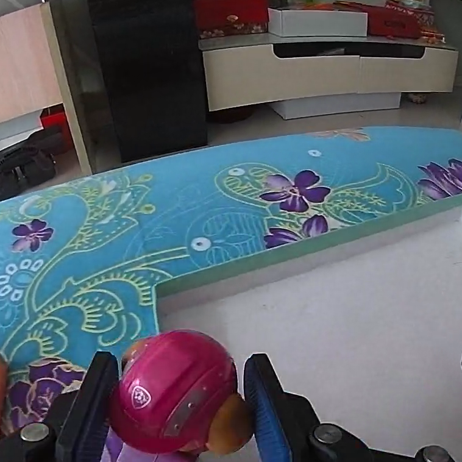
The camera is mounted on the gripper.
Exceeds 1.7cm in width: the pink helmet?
yep
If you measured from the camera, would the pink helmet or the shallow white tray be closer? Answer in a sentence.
The pink helmet is nearer the lens.
